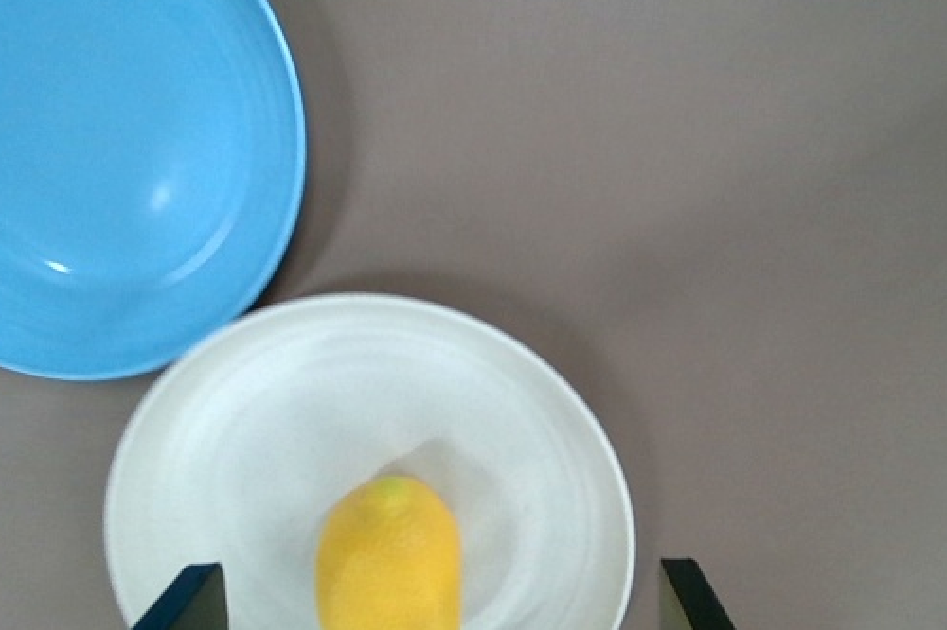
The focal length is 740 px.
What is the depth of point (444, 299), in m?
0.315
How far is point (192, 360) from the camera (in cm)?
28.3
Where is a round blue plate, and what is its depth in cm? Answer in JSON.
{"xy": [93, 123], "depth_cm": 29.8}
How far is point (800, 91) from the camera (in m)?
0.296
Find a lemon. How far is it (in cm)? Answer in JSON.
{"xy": [387, 568], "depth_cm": 27.4}
